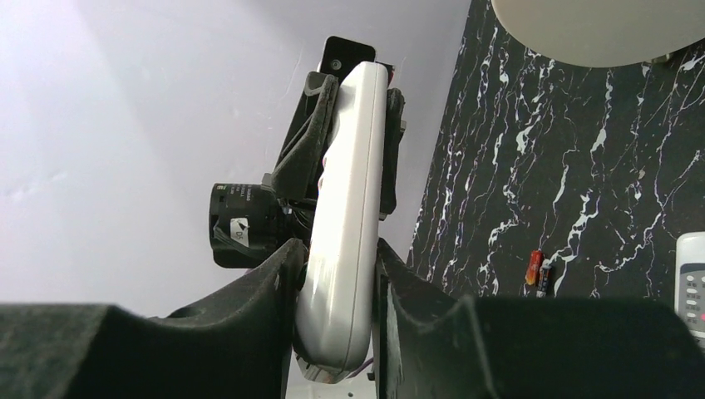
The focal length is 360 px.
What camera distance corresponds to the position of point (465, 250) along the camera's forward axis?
59.9 centimetres

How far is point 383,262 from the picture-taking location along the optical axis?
110 millimetres

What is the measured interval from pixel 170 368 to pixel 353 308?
0.205 ft

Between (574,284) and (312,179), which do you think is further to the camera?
(574,284)

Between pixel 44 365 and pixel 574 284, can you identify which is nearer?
pixel 44 365

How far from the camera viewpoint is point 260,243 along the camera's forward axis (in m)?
0.29

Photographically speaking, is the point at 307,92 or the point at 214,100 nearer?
the point at 307,92

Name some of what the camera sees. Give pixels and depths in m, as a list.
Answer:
- remote (349, 209): 0.116 m

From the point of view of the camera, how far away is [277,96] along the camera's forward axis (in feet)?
2.28

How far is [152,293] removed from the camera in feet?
2.20

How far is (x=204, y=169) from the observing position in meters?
0.67

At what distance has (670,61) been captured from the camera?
0.36 m

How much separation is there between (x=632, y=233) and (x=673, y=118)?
11.7cm

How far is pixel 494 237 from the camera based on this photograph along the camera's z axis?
0.54 metres

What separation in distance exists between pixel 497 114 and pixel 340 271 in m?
0.58

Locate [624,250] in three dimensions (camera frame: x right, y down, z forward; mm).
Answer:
(274, 48, 359)

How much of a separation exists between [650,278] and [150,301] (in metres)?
0.75

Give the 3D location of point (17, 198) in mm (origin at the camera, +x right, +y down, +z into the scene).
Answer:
(-560, -8, 596)
